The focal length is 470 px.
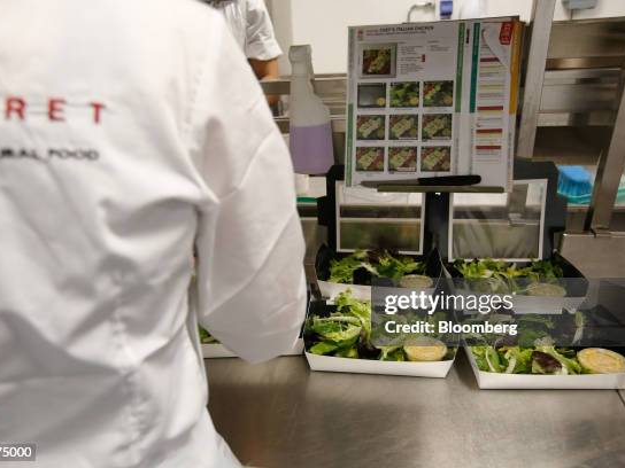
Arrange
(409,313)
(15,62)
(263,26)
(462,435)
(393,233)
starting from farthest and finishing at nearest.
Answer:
(263,26), (393,233), (409,313), (462,435), (15,62)

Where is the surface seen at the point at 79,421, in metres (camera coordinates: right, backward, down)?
(-0.27, -0.54, 0.22)

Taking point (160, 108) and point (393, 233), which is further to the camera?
point (393, 233)

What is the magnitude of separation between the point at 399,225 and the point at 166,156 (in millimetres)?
809

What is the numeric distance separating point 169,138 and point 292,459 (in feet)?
1.92

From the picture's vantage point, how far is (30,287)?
464 mm

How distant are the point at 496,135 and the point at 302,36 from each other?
2.82m

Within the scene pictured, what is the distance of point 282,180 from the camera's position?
1.86 feet

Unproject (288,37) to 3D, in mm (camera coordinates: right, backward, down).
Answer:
(-140, -2794, -1172)

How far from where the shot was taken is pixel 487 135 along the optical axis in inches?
39.5

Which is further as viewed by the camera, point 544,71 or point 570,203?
point 570,203

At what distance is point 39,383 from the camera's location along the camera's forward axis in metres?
0.51

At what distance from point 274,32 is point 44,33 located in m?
2.00

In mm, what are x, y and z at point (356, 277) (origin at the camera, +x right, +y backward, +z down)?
(104, -1109, 102)

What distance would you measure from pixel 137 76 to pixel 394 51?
67cm

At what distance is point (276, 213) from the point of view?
0.57 m

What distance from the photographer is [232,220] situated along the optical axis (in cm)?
54

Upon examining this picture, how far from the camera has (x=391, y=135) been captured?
40.6 inches

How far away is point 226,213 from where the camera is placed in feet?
1.75

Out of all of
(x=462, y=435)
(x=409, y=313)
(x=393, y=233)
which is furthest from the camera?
(x=393, y=233)

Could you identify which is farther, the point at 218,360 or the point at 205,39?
the point at 218,360

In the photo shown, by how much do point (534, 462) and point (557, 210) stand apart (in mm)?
574

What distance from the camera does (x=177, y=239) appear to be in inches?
19.8
